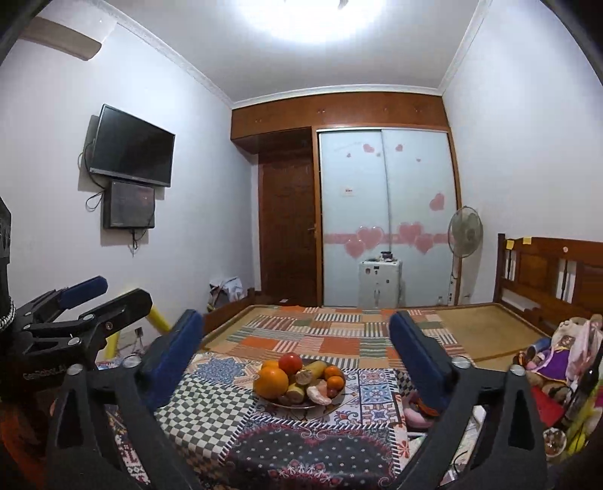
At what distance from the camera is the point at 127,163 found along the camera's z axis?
1.095 meters

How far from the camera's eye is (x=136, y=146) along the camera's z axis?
3.761ft

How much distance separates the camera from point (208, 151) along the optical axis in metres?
2.124

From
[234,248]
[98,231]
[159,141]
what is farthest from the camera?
[234,248]

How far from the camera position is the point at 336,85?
211.5cm

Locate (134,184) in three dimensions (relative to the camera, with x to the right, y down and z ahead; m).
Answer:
(-1.021, -0.419, 1.190)

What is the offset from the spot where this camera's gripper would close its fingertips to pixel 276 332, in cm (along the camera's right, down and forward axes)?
(-9.7, 40.0, 105.8)

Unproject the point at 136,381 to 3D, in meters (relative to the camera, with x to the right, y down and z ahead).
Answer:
(-0.059, 0.049, 0.063)

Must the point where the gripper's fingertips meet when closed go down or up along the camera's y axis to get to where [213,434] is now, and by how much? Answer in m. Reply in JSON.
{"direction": "down", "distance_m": 0.271}

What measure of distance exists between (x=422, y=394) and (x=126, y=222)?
1541mm

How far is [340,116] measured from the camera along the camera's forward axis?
7.175 ft

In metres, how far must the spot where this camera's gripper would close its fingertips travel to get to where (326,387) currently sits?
0.367

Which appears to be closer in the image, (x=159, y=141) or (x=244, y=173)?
(x=159, y=141)

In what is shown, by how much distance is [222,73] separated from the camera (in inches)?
70.59

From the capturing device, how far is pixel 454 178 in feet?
6.349

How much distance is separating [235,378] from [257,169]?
10.037 ft

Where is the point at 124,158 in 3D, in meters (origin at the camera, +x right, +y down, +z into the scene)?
(-1.040, -0.563, 1.065)

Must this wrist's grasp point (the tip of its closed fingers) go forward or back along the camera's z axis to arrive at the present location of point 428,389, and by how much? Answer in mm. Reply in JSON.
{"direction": "back", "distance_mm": 55}

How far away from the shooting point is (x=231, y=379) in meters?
0.472

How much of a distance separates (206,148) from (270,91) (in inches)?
40.94

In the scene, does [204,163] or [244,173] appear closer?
[204,163]

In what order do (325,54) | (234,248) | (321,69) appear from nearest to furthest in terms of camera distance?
(325,54) < (321,69) < (234,248)

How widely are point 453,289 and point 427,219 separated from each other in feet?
2.459

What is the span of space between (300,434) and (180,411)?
0.231 m

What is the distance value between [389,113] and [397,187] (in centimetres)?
85.0

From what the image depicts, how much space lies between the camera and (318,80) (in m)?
2.035

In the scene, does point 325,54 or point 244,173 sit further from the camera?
point 244,173
